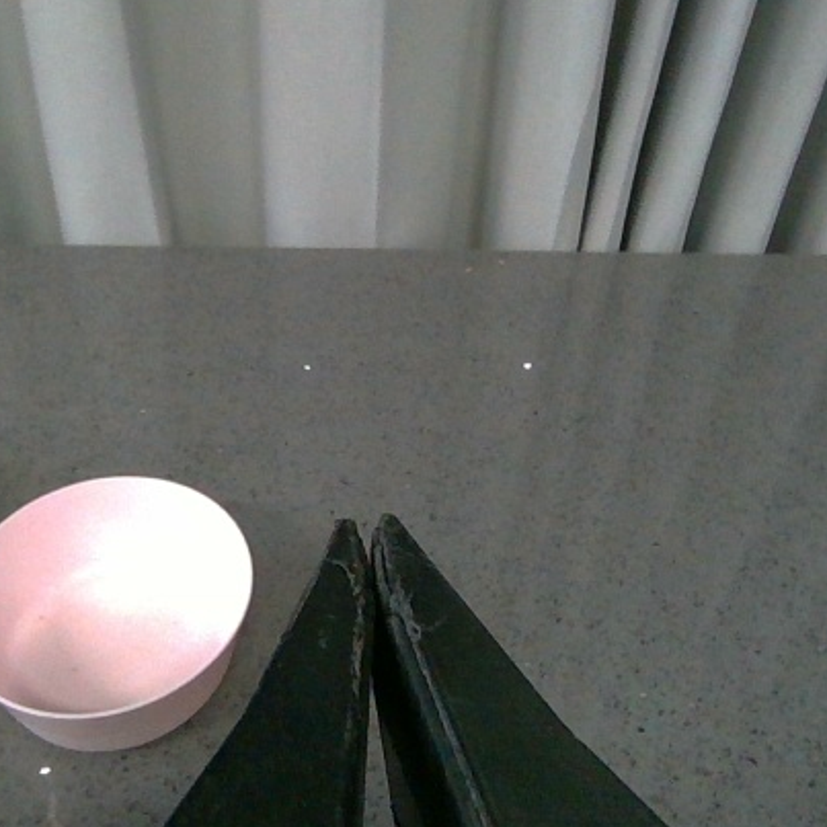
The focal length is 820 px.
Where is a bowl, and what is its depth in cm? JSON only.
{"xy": [99, 608], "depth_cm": 38.0}
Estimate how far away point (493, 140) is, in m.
0.65
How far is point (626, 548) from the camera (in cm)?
41.3
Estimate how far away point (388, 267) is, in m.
0.68
